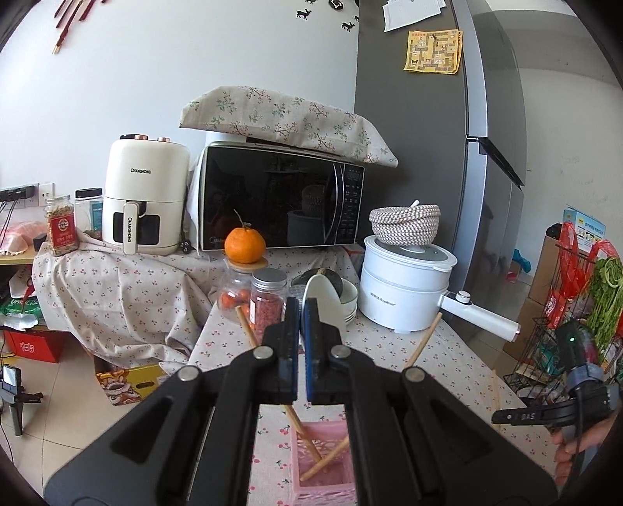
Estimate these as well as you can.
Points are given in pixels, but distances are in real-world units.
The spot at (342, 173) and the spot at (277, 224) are 9 inches apart.
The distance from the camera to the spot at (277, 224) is 24 inches.
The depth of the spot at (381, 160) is 25 inches.
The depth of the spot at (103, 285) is 16 inches.
